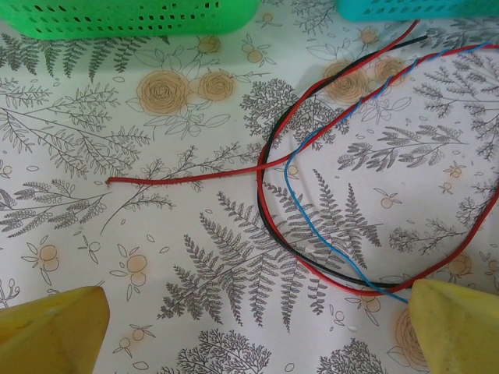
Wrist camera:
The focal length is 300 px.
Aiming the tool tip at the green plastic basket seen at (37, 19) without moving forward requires 15.0 cm left and 8.6 cm up.
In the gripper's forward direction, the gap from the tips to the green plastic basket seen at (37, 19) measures 16.7 cm.
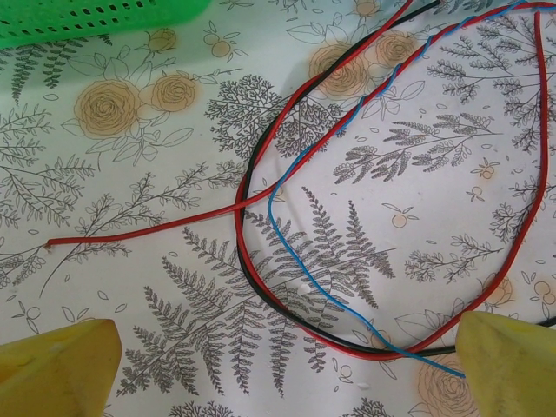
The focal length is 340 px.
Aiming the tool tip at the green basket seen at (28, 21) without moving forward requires 14.3 cm left and 8.4 cm up.
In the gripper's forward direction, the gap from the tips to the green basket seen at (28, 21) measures 14.3 cm.
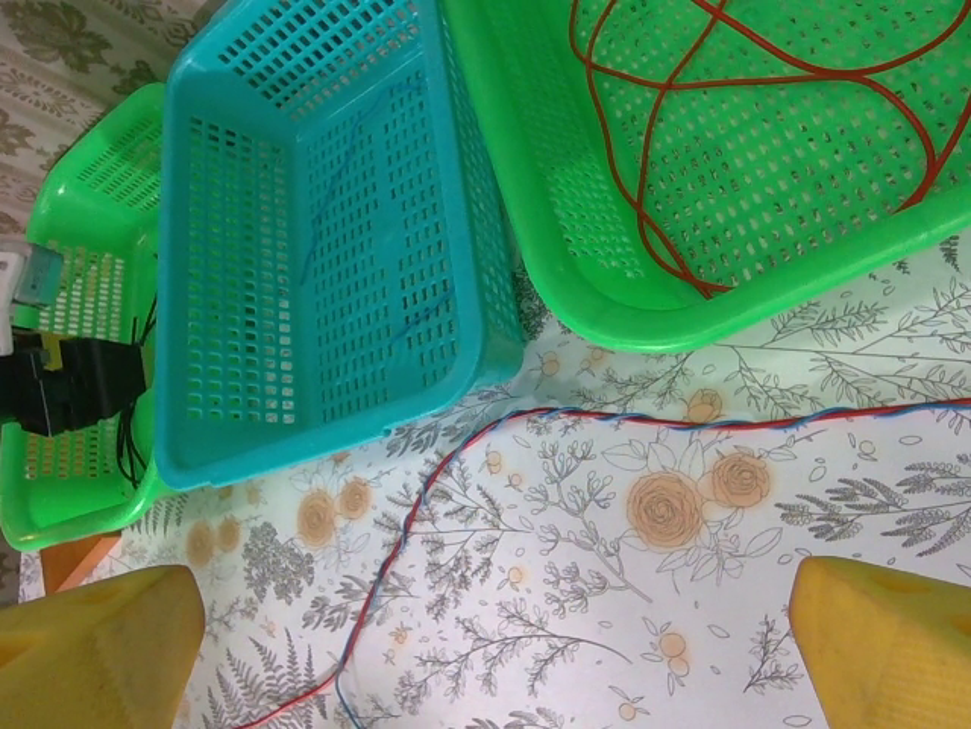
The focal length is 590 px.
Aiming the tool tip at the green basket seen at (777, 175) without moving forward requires 14.8 cm right and 3.2 cm up.
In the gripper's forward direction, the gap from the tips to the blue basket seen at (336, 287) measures 38.1 cm.
